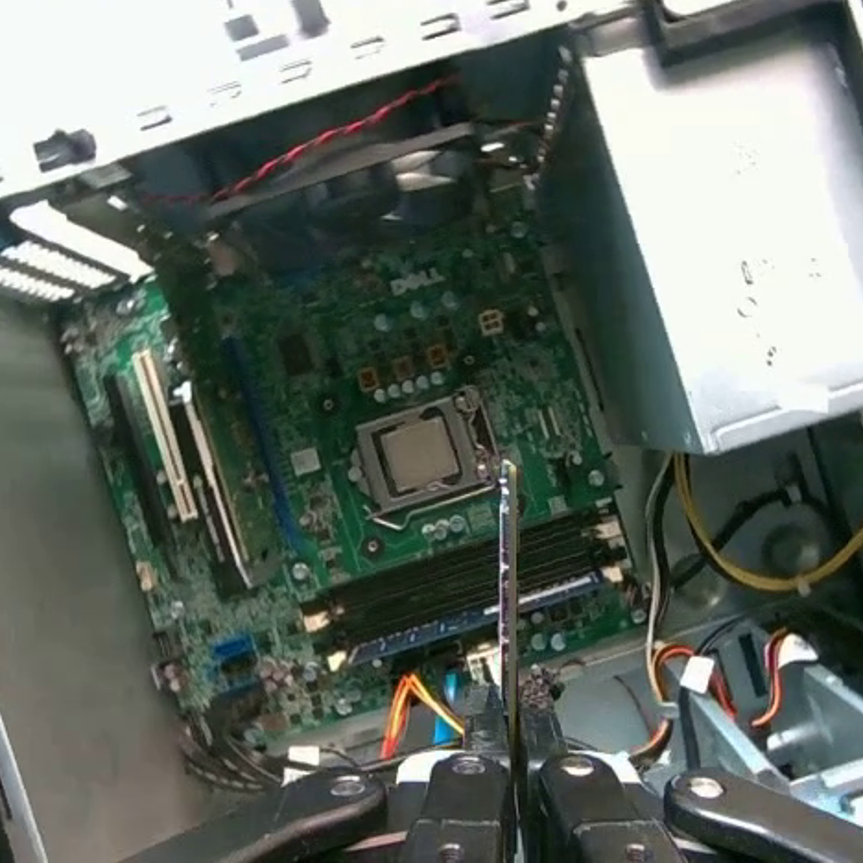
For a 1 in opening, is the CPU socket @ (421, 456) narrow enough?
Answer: no
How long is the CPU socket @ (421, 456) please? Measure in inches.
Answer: 2.8 in
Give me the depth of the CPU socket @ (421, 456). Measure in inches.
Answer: 14.4 in
